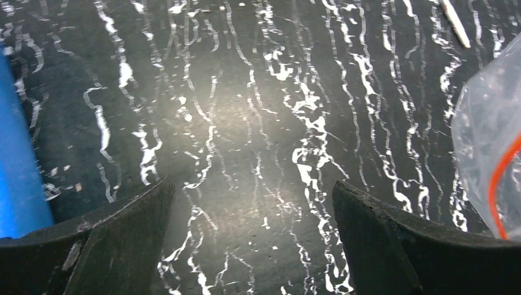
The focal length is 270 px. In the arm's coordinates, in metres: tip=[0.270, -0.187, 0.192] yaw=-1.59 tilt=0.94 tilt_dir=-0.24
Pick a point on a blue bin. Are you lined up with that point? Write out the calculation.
Blue bin: at (26, 216)
Going straight down, the gripper lands at: (211, 170)
Offset right in the image ~ -0.153 m
Offset up in the image ~ -0.032 m
Image right, in the arm's axes = (cos(yaw), sin(yaw)) = (cos(-1.59), sin(-1.59)) = (-0.019, -1.000)
Image up, in the arm's axes = (-sin(yaw), cos(yaw)) = (1.000, -0.019)
Move = offset right * image right + offset up * image up = -0.153 * (-0.019, -1.000) + (-0.032) * (1.000, -0.019) = (-0.029, 0.154) m
Goal = tip + move = (0.270, -0.187) + (-0.029, 0.154) = (0.241, -0.033) m
Length of the move = sqrt((-0.029)**2 + 0.154**2) = 0.157 m
Lined up (within 0.02 m)? 0.157 >= 0.02, so no
